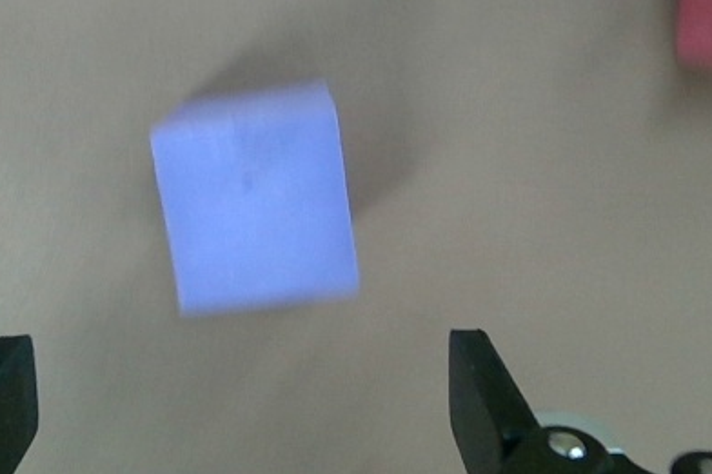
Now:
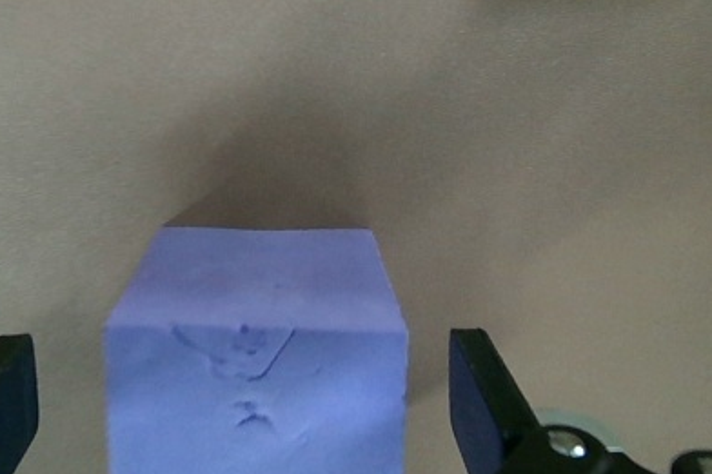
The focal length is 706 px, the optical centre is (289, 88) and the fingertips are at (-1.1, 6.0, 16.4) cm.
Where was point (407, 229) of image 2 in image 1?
[349, 76]
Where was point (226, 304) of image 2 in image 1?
[225, 121]
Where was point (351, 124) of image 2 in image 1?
[298, 10]
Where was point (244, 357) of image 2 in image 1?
[240, 146]
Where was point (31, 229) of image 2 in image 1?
[92, 118]
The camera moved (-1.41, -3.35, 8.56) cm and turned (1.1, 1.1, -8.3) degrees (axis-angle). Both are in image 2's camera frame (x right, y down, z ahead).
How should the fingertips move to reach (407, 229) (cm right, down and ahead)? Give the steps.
Match in image 1: (349, 76)
Lens distortion: small
With the camera's turn undone = (349, 76) rotated by (-1.1, -1.1, 8.3) degrees = (336, 97)
Shift in y = 97 - 229 = -132 px
Pixels from centre = 97 - 88 = 9 px
Depth = (focal length * move down - pixels from centre * move ahead) / shift = (706 * (-3.35) - 9 * 8.56) / (-132) = (-2365.1 - 77.04) / (-132) = -2442.14 / (-132) = 18.5 cm
Right of the camera = (x - centre x) * depth / focal length = (407 - 289) * 18.5 / 706 = 3.1 cm
Down from the camera = (y - centre y) * depth / focal length = (229 - 88) * 18.5 / 706 = 3.7 cm
From the fingertips = (right, down, depth) - fingertips = (3.1, 3.7, 18.5) - (-1.1, 6.0, 16.4) = (4.2, -2.3, 2.1) cm
Would closing now pinch that exact spot? no
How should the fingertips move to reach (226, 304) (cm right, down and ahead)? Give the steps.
Match in image 1: (225, 121)
Lens distortion: small
With the camera's turn undone = (225, 121) rotated by (-1.1, -1.1, 8.3) degrees = (206, 124)
Shift in y = 124 - 304 = -180 px
Pixels from centre = 124 - 88 = 36 px
Depth = (focal length * move down - pixels from centre * move ahead) / shift = (706 * (-3.35) - 36 * 8.56) / (-180) = (-2365.1 - 308.16) / (-180) = -2673.26 / (-180) = 14.9 cm
Right of the camera = (x - centre x) * depth / focal length = (226 - 289) * 14.9 / 706 = -1.3 cm
Down from the camera = (y - centre y) * depth / focal length = (304 - 88) * 14.9 / 706 = 4.6 cm
From the fingertips = (right, down, depth) - fingertips = (-1.3, 4.6, 14.9) - (-1.1, 6.0, 16.4) = (-0.2, -1.4, -1.5) cm
Would closing now pinch that exact spot? maybe
